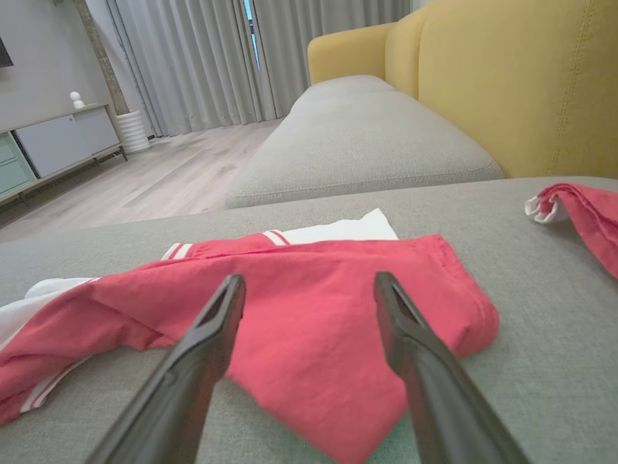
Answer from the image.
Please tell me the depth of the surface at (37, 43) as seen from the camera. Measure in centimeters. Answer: 249.4 cm.
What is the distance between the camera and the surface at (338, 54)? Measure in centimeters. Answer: 252.5 cm.
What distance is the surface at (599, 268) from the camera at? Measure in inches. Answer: 9.0 in.
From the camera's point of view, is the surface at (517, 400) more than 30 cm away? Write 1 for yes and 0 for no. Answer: 0
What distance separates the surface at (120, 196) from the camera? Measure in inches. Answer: 77.1 in.
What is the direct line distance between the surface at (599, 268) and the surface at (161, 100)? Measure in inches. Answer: 167.1 in.
